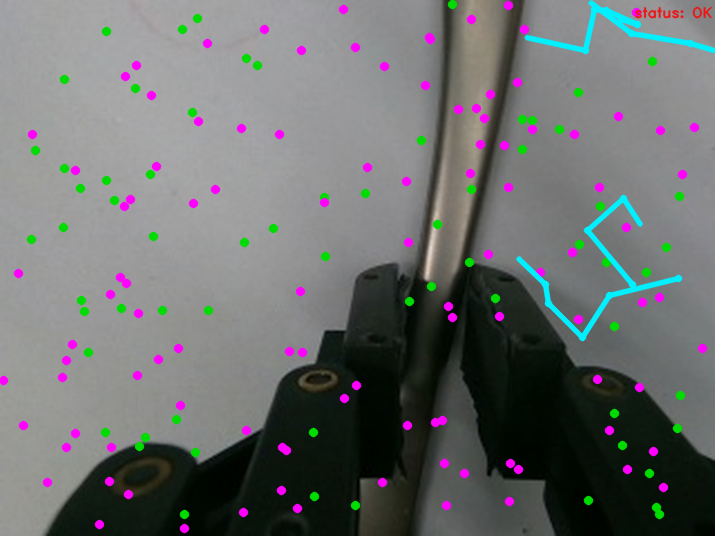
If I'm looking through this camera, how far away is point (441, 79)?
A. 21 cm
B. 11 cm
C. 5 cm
B
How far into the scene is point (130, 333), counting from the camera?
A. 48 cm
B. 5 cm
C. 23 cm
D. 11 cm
D
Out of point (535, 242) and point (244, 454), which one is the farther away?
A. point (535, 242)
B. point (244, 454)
A
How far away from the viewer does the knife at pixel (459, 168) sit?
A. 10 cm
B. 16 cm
A
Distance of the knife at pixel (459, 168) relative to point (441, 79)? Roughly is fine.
2 cm
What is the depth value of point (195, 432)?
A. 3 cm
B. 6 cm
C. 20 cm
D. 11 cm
D
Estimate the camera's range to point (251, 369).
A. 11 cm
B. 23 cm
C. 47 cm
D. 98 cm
A
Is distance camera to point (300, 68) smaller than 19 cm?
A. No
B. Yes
B
